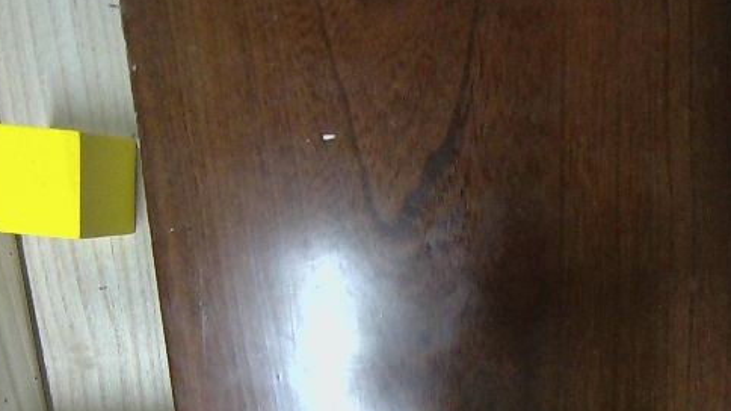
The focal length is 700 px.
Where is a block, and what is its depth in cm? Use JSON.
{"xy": [56, 183], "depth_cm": 32.8}
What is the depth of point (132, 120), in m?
0.370
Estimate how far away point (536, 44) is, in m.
0.272
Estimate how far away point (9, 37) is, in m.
0.367
